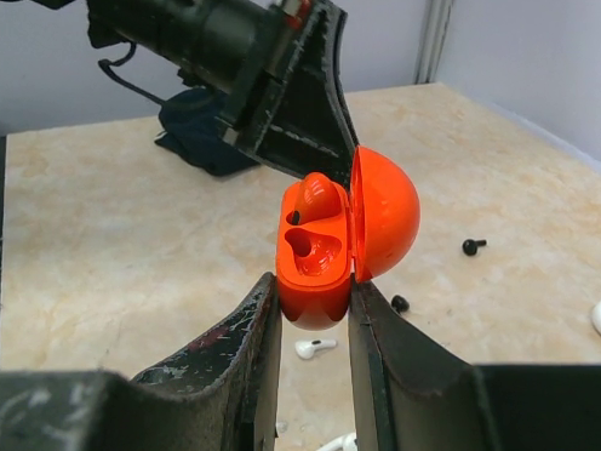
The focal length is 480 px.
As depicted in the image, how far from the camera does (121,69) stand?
2.297ft

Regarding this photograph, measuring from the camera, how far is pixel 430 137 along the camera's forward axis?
68.0cm

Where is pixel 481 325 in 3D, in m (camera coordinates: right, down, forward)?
(0.154, 0.085, 0.393)

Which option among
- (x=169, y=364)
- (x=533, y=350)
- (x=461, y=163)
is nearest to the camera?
(x=169, y=364)

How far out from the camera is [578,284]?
1.437 ft

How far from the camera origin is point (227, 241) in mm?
470

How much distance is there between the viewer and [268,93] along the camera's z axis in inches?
10.78

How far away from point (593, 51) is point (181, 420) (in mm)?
744

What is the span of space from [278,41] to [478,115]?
0.59m

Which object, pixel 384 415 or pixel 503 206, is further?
pixel 503 206

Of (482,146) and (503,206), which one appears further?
(482,146)

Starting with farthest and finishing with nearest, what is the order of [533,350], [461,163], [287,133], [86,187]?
[461,163], [86,187], [533,350], [287,133]

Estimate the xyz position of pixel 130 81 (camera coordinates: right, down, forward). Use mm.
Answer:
(-250, -212, 712)

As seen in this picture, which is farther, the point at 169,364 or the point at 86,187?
the point at 86,187

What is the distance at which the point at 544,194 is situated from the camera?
569 mm

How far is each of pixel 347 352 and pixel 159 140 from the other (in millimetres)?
385

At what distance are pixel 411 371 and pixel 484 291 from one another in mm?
384

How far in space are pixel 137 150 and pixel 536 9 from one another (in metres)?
0.61

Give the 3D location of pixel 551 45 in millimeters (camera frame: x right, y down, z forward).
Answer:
(371, -266, 669)

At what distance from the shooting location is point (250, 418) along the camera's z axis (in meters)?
0.08

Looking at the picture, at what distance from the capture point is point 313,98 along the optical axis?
0.28 m

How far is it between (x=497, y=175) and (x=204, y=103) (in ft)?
1.28

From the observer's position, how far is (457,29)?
2.754 feet
